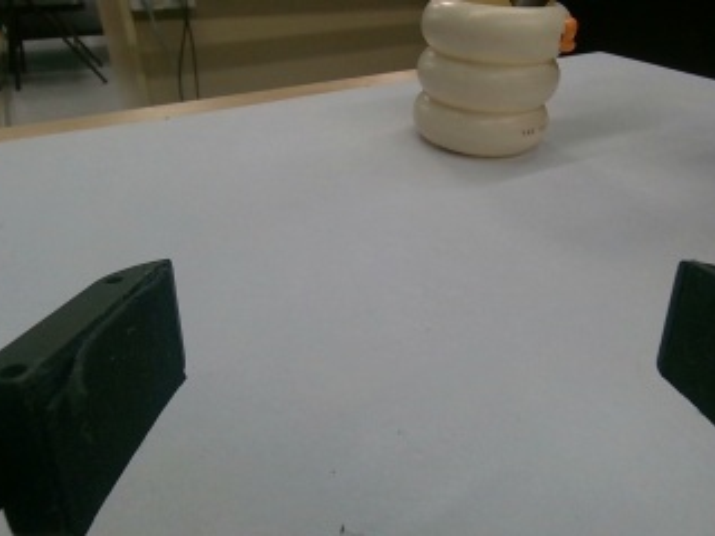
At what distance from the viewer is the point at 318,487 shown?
0.148 metres

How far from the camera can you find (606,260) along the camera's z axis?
9.91 inches

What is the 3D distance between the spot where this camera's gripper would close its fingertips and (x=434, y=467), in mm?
76

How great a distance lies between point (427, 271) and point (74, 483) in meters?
0.193

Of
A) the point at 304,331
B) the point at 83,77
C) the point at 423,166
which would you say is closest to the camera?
the point at 304,331

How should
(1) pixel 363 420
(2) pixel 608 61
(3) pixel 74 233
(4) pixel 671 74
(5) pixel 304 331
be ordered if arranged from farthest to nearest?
(2) pixel 608 61 > (4) pixel 671 74 > (3) pixel 74 233 > (5) pixel 304 331 > (1) pixel 363 420

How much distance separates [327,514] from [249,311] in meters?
0.096

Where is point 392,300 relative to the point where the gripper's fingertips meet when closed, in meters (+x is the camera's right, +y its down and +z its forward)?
(0.003, 0.013, 0.110)

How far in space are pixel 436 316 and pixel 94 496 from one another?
0.532ft

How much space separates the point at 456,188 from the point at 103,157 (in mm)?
241

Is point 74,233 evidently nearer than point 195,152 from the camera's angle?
Yes

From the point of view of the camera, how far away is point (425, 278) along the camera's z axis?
23.5cm

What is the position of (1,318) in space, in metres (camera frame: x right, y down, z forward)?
(-0.147, 0.021, 0.202)

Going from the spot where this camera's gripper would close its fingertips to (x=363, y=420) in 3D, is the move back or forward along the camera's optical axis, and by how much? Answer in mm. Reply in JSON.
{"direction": "forward", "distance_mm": 57}

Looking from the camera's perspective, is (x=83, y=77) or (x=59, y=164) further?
(x=83, y=77)

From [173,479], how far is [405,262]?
0.468ft

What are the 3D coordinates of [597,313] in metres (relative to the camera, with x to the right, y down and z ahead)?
(0.109, 0.021, 0.217)

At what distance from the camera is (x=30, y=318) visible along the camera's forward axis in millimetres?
203

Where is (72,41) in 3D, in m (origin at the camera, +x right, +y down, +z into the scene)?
(-1.687, -1.346, 2.894)

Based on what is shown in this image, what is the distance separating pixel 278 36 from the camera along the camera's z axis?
154.1 centimetres

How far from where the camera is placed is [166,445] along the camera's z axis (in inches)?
6.25

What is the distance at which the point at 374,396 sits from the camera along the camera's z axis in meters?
0.177

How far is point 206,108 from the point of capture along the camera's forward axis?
473mm

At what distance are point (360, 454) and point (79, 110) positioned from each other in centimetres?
276.6

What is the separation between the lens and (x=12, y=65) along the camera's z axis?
2.897 m

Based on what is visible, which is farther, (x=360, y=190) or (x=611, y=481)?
(x=360, y=190)

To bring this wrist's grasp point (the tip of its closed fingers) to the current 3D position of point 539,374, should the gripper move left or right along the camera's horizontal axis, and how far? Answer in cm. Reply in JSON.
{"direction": "right", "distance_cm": 5.8}
